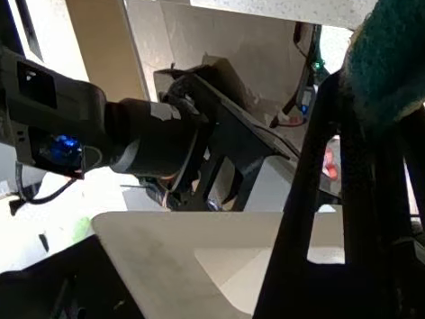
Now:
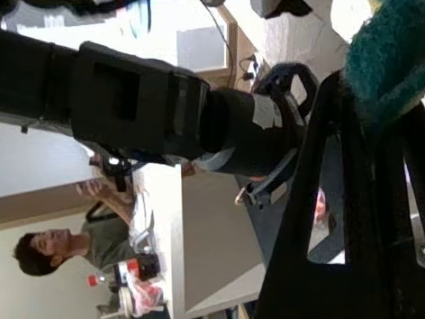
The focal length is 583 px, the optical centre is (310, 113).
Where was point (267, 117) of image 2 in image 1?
[165, 112]
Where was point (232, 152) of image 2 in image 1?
[138, 146]
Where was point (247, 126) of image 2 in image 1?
[146, 119]
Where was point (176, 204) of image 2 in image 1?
out of view
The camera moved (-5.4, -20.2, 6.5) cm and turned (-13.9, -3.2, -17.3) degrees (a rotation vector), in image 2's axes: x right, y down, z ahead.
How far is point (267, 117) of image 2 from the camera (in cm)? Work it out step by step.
Match in image 1: (165, 112)
Lens distortion: small
With the camera's turn undone = (165, 112) rotated by (13.9, 3.2, 17.3) degrees = (223, -69)
Shift in y = -69 − 117 = -186 px
Pixels from centre = -69 − 113 = -182 px
Depth = (focal length × move down − pixels from centre × move ahead) ÷ shift = (583 × (-20.2) − (-182) × 6.5) ÷ (-186) = (-11776.6 − (-1183)) ÷ (-186) = -10593.6 ÷ (-186) = 57.0 cm
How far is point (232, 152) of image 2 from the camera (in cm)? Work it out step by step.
Match in image 1: (138, 146)
Lens distortion: small
With the camera's turn undone = (138, 146) rotated by (13.9, 3.2, 17.3) degrees = (188, -43)
Shift in y = -43 − 152 = -195 px
Pixels from centre = -43 − 113 = -156 px
Depth = (focal length × move down − pixels from centre × move ahead) ÷ shift = (583 × (-20.2) − (-156) × 6.5) ÷ (-195) = (-11776.6 − (-1014)) ÷ (-195) = -10762.6 ÷ (-195) = 55.2 cm
